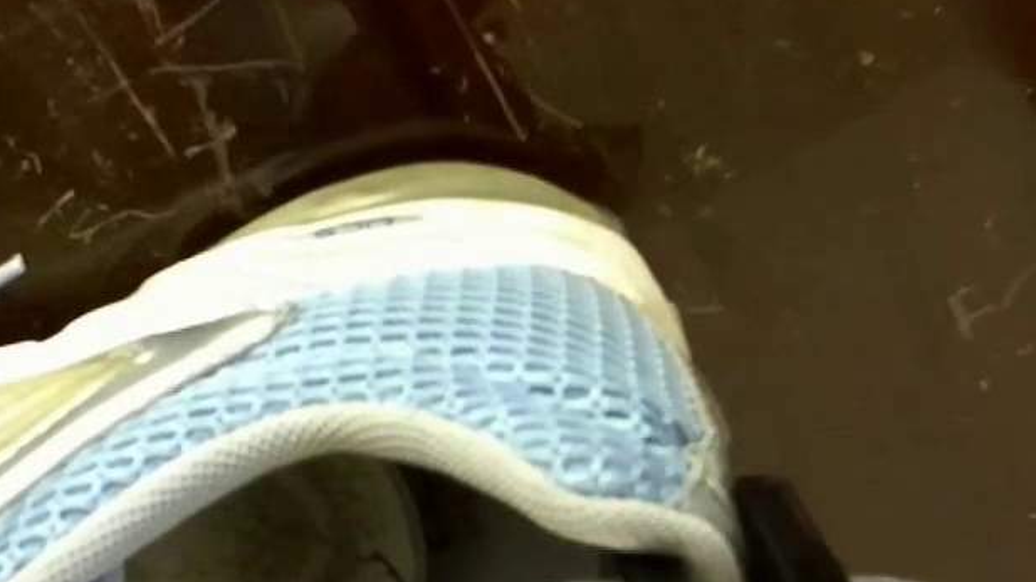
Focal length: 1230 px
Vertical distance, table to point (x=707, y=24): 0 millimeters
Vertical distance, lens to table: 238 millimeters
